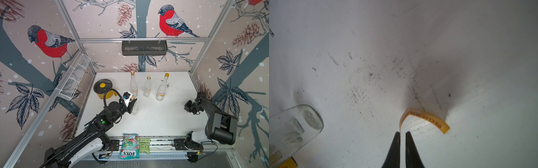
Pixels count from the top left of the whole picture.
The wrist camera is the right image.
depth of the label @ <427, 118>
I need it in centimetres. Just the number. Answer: 10.2
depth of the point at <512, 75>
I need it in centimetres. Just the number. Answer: 6.8
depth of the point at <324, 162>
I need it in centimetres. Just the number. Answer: 30.1
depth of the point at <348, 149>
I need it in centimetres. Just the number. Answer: 20.7
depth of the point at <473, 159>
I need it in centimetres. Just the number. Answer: 10.2
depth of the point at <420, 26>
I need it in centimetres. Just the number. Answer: 7.9
